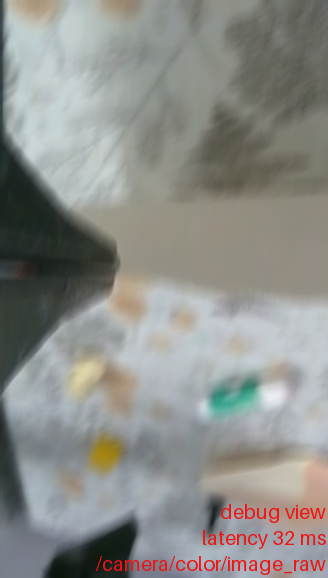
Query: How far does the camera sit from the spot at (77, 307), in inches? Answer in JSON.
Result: {"estimate_in": 4.5}
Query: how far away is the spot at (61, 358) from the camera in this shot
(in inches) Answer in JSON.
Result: {"estimate_in": 19.7}
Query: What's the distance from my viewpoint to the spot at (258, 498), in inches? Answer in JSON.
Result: {"estimate_in": 24.1}
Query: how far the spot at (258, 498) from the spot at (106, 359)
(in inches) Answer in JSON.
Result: {"estimate_in": 9.7}
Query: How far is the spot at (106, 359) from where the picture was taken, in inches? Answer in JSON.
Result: {"estimate_in": 18.9}
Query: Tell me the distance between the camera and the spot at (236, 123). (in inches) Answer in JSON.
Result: {"estimate_in": 11.2}
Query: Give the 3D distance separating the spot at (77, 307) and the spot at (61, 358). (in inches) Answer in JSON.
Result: {"estimate_in": 15.5}
